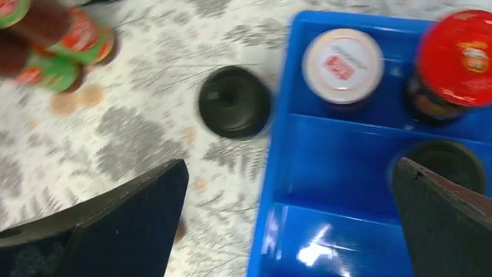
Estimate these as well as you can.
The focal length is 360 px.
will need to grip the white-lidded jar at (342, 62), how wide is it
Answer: 64mm
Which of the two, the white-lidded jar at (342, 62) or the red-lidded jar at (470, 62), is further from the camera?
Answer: the white-lidded jar
